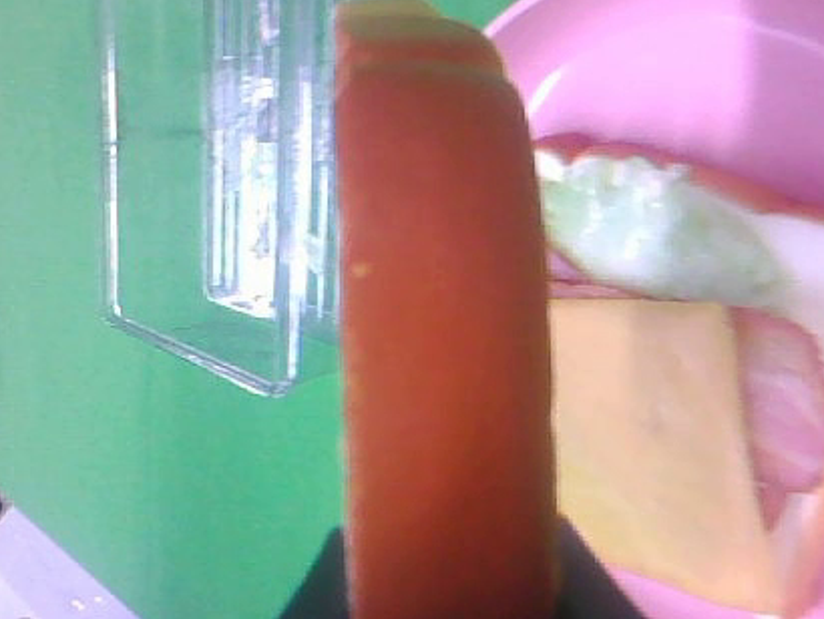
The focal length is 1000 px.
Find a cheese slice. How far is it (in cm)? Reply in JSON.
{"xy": [658, 495], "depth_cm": 27.0}
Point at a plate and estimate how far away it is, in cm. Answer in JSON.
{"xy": [738, 63], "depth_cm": 26.6}
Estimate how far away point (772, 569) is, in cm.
25.8
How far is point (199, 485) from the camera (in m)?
0.504
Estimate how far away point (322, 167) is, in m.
0.394
